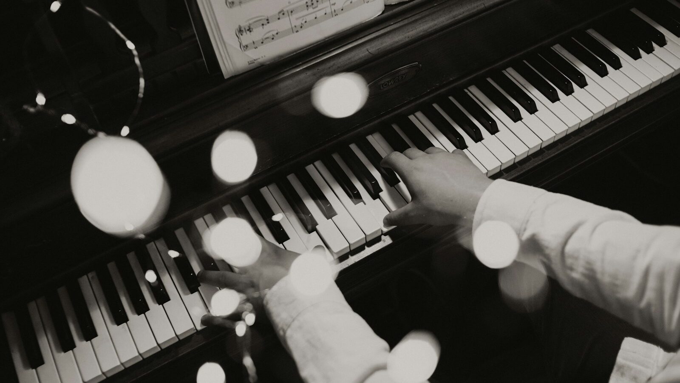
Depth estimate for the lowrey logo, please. 82.4 centimetres
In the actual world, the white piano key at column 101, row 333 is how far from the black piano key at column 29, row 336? 8.6 centimetres
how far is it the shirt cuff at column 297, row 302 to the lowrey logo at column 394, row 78 34.0 centimetres
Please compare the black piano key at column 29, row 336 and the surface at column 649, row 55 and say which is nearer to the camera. the black piano key at column 29, row 336
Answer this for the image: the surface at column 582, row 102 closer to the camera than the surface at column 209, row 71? nope
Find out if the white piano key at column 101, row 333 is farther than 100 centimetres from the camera nope
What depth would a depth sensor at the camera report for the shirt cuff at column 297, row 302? 66.2 centimetres
